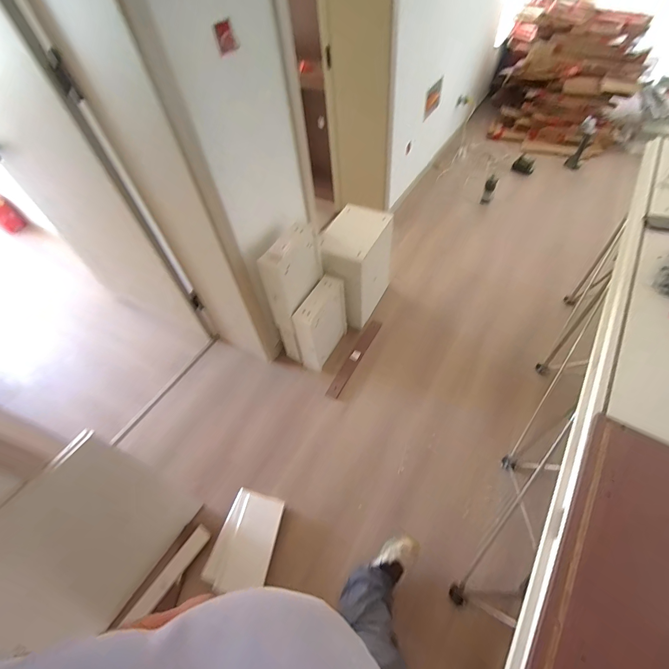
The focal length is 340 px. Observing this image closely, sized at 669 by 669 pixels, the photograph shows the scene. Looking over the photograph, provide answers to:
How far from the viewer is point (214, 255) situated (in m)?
1.73

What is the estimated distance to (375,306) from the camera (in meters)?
2.05

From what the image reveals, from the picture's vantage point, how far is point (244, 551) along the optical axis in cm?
133.7

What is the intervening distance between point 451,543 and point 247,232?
1473 mm

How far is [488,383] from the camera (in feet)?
5.57

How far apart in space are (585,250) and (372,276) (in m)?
1.56

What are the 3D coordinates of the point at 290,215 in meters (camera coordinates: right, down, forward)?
(-0.196, -0.532, 1.540)

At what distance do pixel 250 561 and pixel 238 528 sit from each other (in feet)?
0.44

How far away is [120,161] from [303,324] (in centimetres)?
94.7

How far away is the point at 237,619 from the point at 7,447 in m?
1.68

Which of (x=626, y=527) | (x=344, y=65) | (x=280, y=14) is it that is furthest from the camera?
(x=344, y=65)

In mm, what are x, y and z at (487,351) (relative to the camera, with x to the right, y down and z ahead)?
(787, 90, 1778)

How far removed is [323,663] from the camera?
32.6 cm

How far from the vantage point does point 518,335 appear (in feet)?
5.99

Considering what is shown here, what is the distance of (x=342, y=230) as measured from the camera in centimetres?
172.8

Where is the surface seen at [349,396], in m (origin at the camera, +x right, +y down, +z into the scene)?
(0.072, 0.303, 1.700)

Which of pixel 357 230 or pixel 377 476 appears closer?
pixel 377 476

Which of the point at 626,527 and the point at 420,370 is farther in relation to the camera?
the point at 420,370

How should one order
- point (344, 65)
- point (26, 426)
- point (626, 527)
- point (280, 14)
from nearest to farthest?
1. point (626, 527)
2. point (280, 14)
3. point (26, 426)
4. point (344, 65)

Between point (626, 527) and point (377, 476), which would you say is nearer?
point (626, 527)

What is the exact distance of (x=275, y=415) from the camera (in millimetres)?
1723

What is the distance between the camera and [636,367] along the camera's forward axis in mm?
863

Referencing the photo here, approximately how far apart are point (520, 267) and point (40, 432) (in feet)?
9.03
